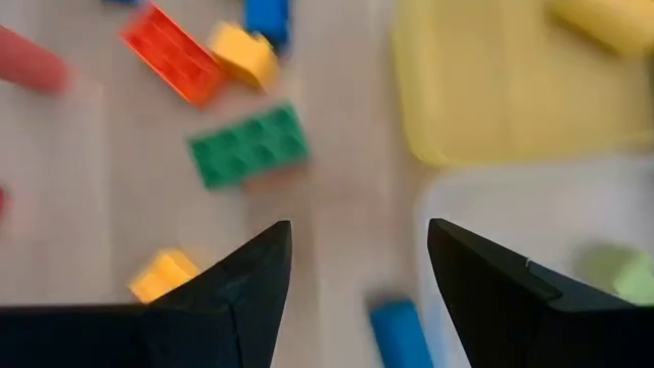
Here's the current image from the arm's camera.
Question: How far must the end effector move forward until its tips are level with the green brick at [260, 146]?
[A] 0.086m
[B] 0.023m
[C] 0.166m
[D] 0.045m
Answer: A

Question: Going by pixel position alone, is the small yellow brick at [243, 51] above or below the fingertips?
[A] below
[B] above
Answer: B

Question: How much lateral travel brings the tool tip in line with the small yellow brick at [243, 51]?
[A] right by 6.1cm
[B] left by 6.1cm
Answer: B

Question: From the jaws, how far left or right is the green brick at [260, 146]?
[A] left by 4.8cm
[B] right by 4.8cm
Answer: A

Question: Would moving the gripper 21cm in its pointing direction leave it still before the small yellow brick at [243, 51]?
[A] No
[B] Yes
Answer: A

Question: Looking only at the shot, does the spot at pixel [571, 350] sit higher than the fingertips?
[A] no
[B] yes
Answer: A

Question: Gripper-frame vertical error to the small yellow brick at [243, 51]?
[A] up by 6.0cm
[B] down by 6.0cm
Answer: A

